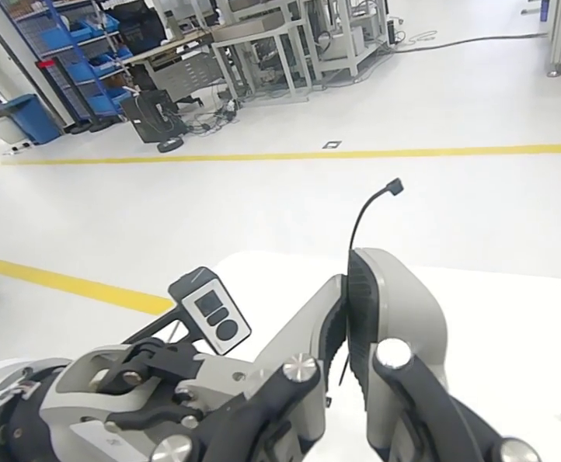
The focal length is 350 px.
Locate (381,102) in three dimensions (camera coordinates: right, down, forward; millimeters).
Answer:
(902, -1098, 3035)

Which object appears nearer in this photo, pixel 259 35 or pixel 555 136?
pixel 555 136

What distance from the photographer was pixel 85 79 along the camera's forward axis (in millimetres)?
5024

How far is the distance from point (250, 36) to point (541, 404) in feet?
13.409

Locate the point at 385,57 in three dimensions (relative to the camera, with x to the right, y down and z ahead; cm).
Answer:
(124.6, -197.4, 407.9)

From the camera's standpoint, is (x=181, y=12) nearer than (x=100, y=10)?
Yes

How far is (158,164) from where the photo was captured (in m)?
3.502

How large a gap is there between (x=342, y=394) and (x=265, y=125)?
331.9 centimetres

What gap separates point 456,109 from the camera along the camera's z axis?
97.03 inches

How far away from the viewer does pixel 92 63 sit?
16.353 ft

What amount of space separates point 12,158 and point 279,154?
13.563ft

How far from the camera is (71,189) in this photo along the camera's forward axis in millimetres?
3594

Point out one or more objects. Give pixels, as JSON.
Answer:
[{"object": "thin black zip tie", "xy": [358, 217]}]

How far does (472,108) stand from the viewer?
2400 mm

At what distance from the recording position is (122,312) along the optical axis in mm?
1849

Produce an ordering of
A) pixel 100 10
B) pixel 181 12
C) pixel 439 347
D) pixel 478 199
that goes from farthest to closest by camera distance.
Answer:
pixel 100 10 → pixel 181 12 → pixel 478 199 → pixel 439 347

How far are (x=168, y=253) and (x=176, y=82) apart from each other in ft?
8.664

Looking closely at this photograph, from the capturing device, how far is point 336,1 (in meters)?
3.560
